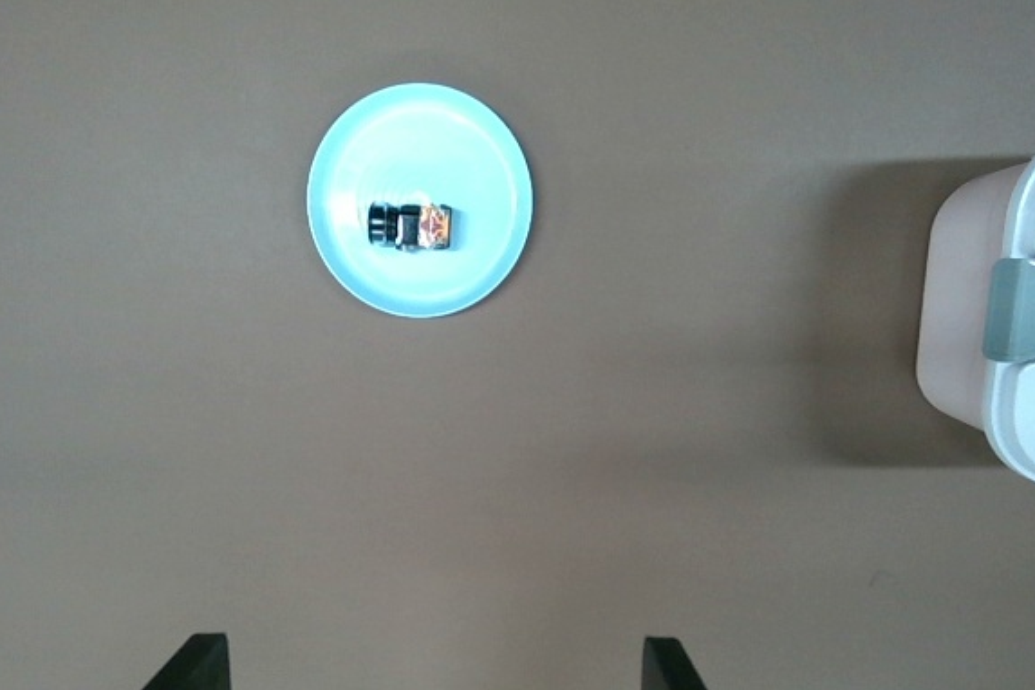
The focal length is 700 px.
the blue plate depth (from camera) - 57 cm.
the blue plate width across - 18 cm.
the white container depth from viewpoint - 45 cm.
